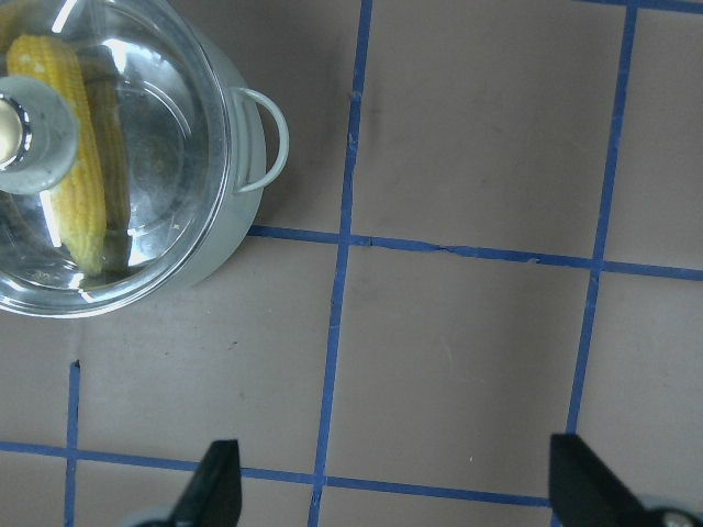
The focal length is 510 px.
> how far ahead along the gripper direction is the lid
(A) 45.2 centimetres (B) 27.5 centimetres (C) 16.7 centimetres
(B) 27.5 centimetres
> Quick sanity check: is the corn at (x=45, y=59) closer than 70 centimetres to the end effector tips?
(A) Yes (B) No
(A) Yes
> My fingers vs the lid: how far apart, left to right?
(A) 20.8 centimetres left (B) 20.8 centimetres right
(A) 20.8 centimetres left
> How much up or down, in gripper terms, separates the jaws' aim from the lid?
(A) 14.0 centimetres up (B) 14.0 centimetres down
(A) 14.0 centimetres up
